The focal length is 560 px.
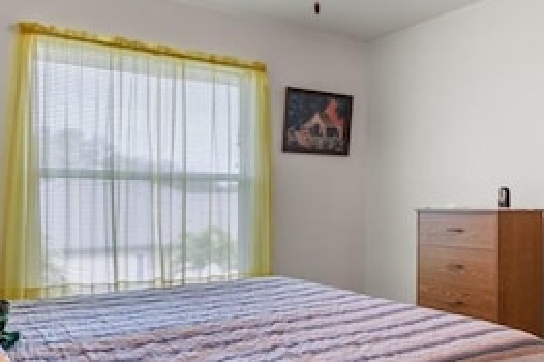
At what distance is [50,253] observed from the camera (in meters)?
3.58

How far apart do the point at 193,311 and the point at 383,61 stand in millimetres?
2823

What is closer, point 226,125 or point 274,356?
point 274,356

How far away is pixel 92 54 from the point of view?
3.76 metres

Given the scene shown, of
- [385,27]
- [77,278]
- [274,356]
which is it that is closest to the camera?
[274,356]

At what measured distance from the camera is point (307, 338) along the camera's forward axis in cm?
182

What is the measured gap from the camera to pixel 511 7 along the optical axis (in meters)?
3.31

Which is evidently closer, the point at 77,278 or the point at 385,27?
the point at 77,278

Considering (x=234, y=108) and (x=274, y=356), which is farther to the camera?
(x=234, y=108)

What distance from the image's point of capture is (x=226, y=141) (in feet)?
13.4

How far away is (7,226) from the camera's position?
3.50 meters

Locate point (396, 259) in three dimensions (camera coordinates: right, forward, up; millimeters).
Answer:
(967, 4215, -607)

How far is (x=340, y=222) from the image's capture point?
4.48m

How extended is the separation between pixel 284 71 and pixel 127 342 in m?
2.76

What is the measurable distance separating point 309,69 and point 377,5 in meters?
0.80

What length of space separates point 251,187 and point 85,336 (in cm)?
214

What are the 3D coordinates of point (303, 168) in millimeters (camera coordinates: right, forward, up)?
(269, 4371, 88)

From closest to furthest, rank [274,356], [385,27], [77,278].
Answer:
[274,356]
[77,278]
[385,27]

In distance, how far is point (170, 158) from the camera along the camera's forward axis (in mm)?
3890

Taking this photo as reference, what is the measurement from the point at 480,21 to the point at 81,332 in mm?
2913

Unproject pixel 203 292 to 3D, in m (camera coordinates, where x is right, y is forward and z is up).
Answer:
(-0.30, 2.87, -0.55)

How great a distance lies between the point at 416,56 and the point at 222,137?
1522 millimetres

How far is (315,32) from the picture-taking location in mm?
4422
